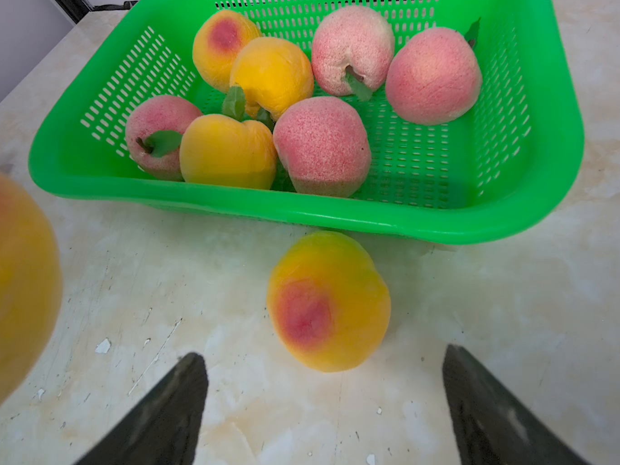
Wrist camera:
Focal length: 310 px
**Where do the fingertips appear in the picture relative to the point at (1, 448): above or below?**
above

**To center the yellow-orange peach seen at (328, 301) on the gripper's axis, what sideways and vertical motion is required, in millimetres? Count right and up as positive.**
+1, -33

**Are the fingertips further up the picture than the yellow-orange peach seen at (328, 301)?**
no

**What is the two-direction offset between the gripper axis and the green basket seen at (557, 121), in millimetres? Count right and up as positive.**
+120, +49

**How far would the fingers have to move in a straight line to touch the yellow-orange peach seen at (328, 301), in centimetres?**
6.9

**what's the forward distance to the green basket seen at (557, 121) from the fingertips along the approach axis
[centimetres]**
9.6

